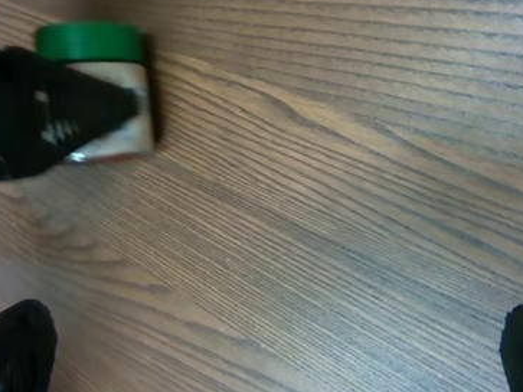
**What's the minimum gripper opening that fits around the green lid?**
2.4 centimeters

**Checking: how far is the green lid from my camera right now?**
28.7 centimeters

